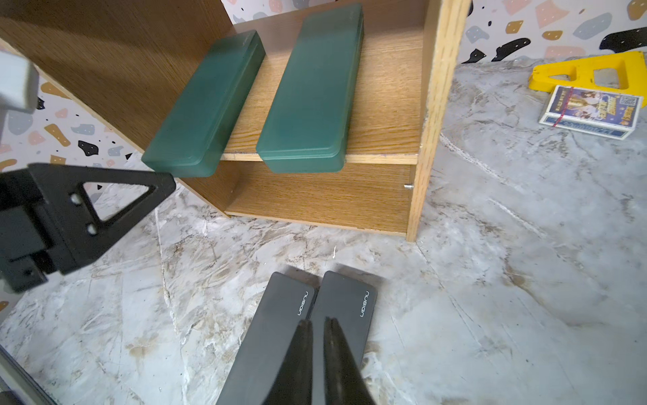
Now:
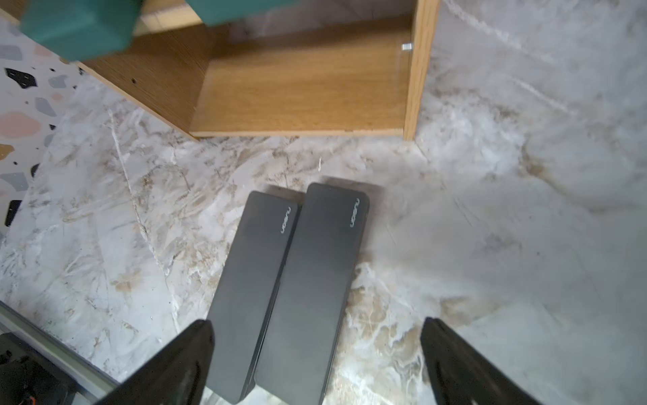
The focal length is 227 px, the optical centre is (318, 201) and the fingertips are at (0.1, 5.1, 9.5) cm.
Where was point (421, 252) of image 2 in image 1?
[423, 347]
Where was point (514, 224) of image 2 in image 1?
[504, 330]
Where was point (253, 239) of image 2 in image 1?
[271, 318]
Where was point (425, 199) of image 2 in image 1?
[426, 296]
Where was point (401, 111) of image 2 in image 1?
[404, 218]
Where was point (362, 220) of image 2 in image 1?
[370, 311]
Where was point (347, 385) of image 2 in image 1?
out of view
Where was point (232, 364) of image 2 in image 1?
out of view
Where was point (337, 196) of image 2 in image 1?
[350, 286]
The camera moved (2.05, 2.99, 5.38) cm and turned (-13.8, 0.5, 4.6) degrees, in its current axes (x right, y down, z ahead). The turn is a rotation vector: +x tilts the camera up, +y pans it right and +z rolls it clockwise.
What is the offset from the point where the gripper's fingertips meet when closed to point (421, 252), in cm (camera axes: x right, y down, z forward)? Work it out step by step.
Same point in image 1: (423, 347)
Lens distortion: small, but non-square pixels can throw off triangulation
Estimated depth: about 22.7 cm
Right of the camera: about 10.3 cm
Down from the camera: about 4.8 cm
Offset = (right, down, depth) - fingertips = (10.3, 4.8, 22.7) - (0.1, 5.1, 9.5) = (10.2, -0.3, 13.2) cm
Is that point where the fingertips would close? no
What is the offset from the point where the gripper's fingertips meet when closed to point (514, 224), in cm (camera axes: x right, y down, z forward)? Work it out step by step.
Same point in image 1: (504, 330)
Lens distortion: small, but non-square pixels can throw off triangulation
Estimated depth: about 21.0 cm
Right of the camera = (x - centre x) * depth / focal length = (514 - 318) * 21.0 / 227 = 18.1 cm
Down from the camera = (y - centre y) * depth / focal length = (224 - 201) * 21.0 / 227 = 2.1 cm
Offset = (right, down, depth) - fingertips = (18.1, 2.1, 21.0) - (0.1, 5.1, 9.5) = (18.0, -3.0, 11.5) cm
Is that point where the fingertips would close? no
